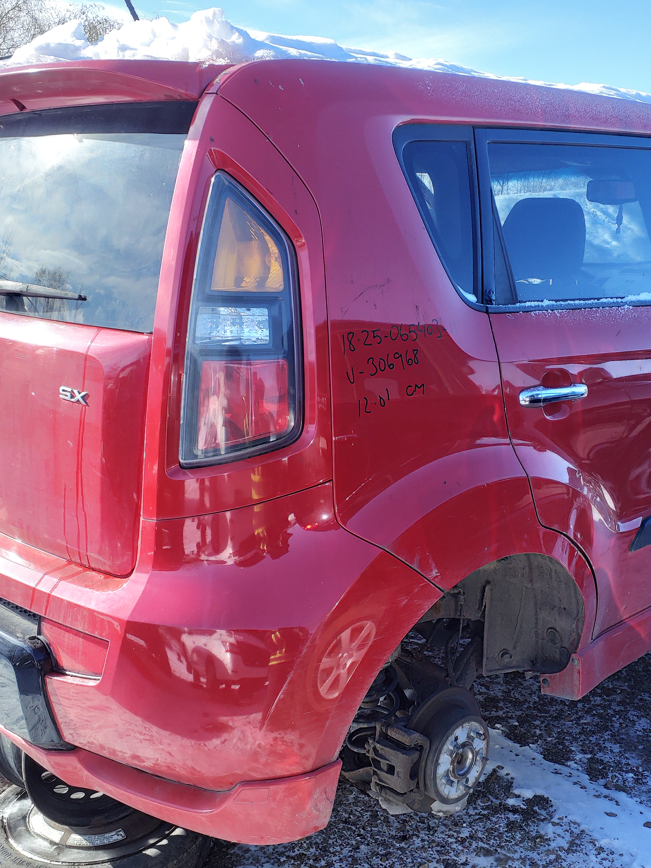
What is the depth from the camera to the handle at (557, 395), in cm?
164.9
